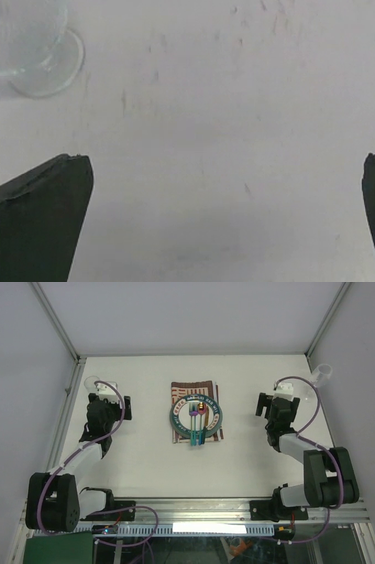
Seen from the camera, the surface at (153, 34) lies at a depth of 0.318 m.
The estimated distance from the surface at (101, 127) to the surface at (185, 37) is 0.080 m.
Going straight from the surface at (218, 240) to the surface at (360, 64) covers 0.136 m.
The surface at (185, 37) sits 0.313 m from the camera.
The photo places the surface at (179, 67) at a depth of 0.306 m.
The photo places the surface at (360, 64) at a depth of 0.284 m.
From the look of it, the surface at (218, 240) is 0.267 m from the camera.
